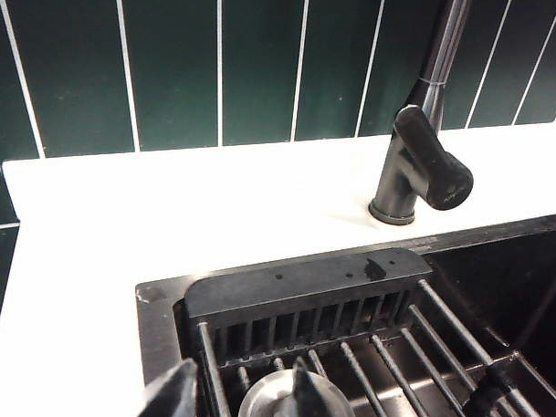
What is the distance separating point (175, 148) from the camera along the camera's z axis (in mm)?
399

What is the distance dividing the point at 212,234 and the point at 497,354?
1.342ft

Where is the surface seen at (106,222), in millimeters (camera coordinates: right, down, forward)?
(-161, 13, 394)

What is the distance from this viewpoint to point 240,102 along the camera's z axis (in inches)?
15.51

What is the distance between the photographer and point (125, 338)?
284mm

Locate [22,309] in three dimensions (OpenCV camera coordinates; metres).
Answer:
(-0.181, 0.072, 0.298)

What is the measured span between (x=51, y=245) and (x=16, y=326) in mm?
89

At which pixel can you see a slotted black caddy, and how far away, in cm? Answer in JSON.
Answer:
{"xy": [304, 286], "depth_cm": 33.0}

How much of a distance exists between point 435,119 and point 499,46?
17.3 cm

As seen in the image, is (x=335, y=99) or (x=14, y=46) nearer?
(x=14, y=46)

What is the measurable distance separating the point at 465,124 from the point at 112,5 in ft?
1.34

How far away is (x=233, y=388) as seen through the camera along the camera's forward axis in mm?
334

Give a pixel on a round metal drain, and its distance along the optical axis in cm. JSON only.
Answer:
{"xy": [277, 406], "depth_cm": 30.5}

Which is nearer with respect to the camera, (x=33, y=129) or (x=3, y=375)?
(x=3, y=375)

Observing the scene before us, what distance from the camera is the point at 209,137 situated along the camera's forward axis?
15.90 inches

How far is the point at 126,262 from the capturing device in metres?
0.35

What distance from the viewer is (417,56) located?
42.7 centimetres

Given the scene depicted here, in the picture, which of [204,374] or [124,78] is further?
[124,78]

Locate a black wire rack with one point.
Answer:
[423, 348]

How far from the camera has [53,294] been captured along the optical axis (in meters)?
0.31
